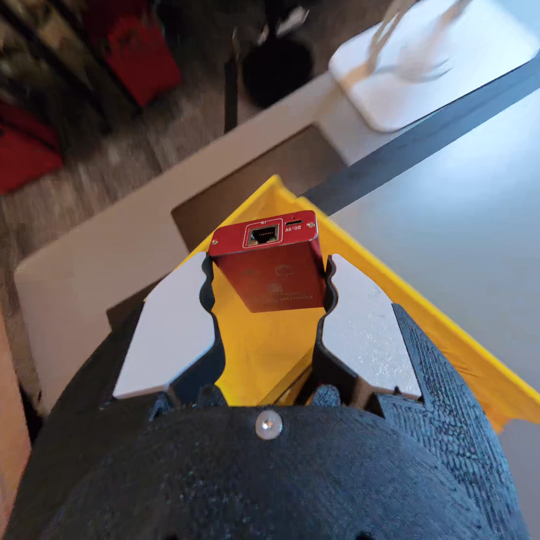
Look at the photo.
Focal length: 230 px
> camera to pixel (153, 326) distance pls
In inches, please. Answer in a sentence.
I'd say 3.1 in.
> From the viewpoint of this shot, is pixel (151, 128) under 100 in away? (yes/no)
yes
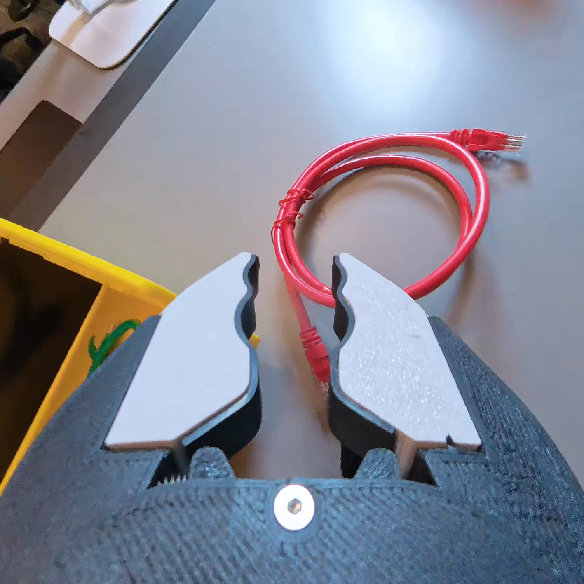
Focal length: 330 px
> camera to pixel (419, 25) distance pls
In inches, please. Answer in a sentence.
I'd say 9.1 in.
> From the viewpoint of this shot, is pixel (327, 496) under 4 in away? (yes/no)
yes
